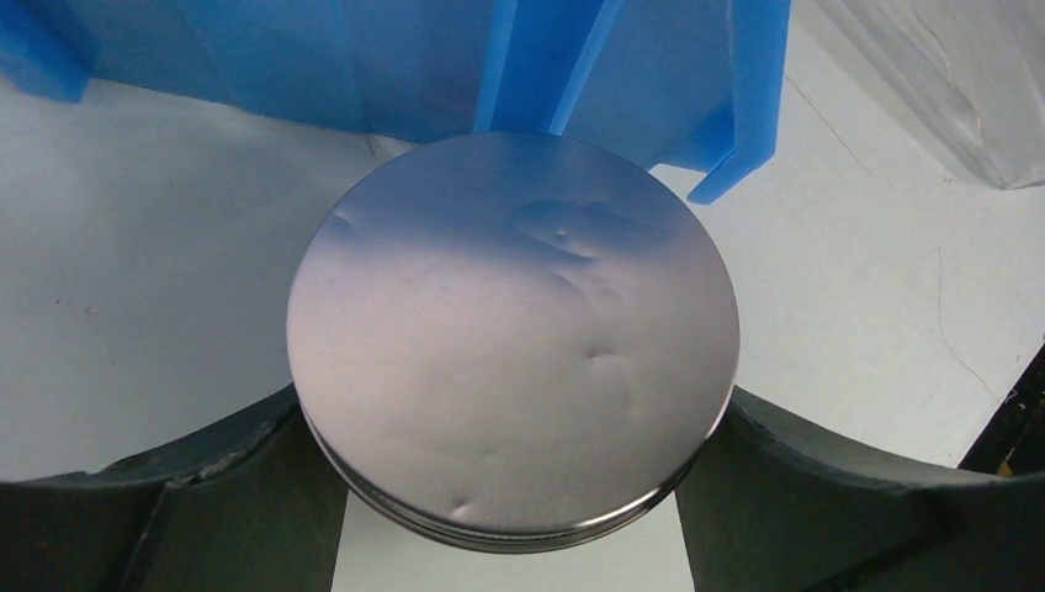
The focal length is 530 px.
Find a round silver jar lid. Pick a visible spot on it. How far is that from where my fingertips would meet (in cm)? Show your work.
Where the fingertips would meet: at (517, 360), depth ≈ 14.9 cm
Round silver jar lid: at (513, 333), depth ≈ 9.2 cm
Ahead = object depth - fingertip depth = 9.2 - 14.9 = -5.7 cm
Right of the fingertips ≈ 0.0 cm
Down from the fingertips ≈ -1.1 cm
Distance = sqrt(ahead^2 + right^2 + down^2) = sqrt((-5.7)^2 + 0.0^2 + (-1.1)^2) = 5.8 cm
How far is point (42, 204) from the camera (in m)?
0.155
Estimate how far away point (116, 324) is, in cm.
15.1
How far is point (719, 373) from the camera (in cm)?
9.2
